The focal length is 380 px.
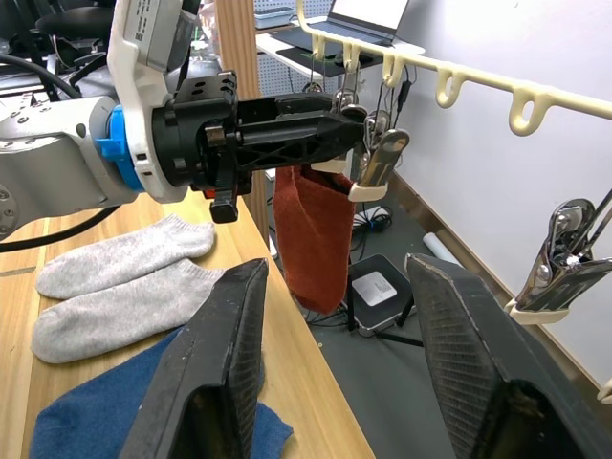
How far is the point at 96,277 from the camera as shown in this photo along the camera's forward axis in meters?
0.403

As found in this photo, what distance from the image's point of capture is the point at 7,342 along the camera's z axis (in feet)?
1.170

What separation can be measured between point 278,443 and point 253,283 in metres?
0.250

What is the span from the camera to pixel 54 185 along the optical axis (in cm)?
19.6

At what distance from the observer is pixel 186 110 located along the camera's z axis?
7.46 inches

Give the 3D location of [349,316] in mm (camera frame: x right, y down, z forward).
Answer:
(114, 243, 1008)

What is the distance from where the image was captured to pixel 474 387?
6.5cm

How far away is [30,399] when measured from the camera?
315mm

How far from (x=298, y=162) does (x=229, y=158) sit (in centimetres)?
3.9

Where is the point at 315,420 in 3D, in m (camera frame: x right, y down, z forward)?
(0.006, 0.159, 0.303)

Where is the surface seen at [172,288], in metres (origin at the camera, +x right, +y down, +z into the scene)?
(-0.141, 0.066, 0.392)

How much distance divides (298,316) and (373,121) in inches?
9.25

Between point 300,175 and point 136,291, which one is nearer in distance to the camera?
point 300,175

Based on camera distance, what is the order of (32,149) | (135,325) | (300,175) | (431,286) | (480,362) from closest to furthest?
(480,362), (431,286), (32,149), (300,175), (135,325)

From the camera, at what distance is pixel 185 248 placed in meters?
0.437

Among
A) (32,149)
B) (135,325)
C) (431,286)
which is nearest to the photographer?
(431,286)

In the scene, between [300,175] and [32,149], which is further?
[300,175]

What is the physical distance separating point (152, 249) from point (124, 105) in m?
0.288

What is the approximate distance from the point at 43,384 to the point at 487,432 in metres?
0.386

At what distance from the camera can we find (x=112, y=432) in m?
0.285

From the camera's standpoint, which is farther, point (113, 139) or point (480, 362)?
point (113, 139)

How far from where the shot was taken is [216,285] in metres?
0.082

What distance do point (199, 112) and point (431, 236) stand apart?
117.9 centimetres
